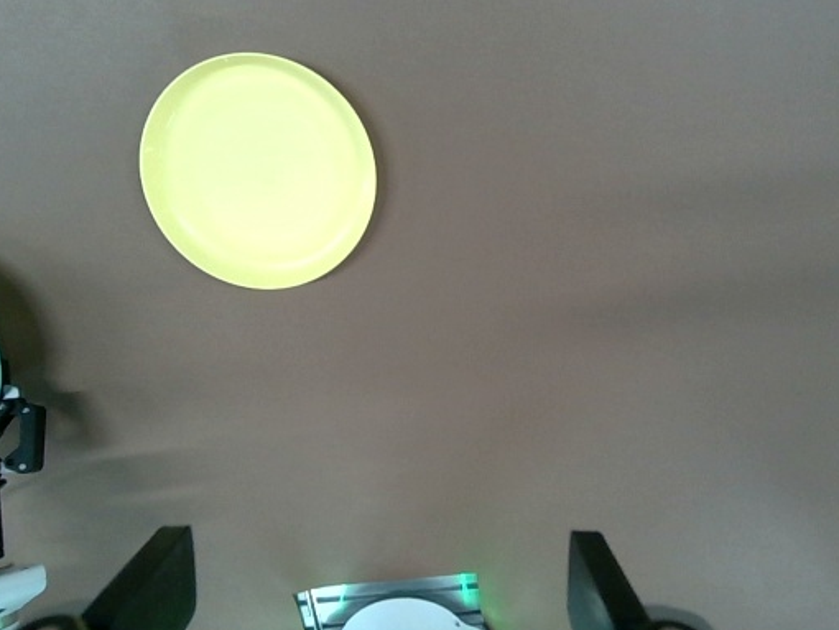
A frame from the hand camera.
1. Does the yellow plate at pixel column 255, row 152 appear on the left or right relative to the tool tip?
left
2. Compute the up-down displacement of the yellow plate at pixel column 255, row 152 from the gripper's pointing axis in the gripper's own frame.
up 148 millimetres
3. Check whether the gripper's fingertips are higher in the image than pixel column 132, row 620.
yes
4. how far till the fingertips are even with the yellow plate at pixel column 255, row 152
360 millimetres
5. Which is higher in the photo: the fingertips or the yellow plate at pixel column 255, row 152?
the yellow plate at pixel column 255, row 152
